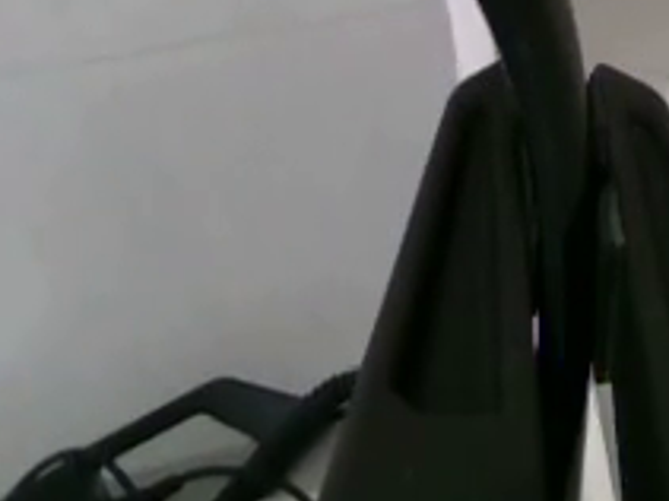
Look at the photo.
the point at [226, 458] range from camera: 0.780 metres
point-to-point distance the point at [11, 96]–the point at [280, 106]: 0.312 metres
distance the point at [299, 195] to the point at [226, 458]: 0.348 metres
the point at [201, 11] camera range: 1.139 metres
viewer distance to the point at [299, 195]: 1.059 metres
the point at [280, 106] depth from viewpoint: 1.086 metres
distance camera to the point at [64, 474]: 0.757 metres
